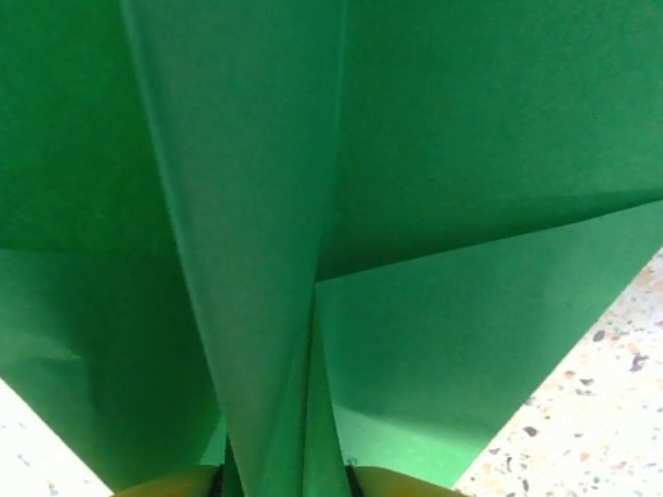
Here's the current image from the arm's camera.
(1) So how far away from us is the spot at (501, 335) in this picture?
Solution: around 10.5 centimeters
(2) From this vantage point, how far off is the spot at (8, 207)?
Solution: around 8.5 centimeters
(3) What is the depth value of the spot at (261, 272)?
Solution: around 7.1 centimeters
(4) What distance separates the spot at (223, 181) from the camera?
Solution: around 6.1 centimeters
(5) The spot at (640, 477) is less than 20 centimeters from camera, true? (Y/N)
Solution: Y
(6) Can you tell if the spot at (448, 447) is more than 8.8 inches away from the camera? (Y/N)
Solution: N
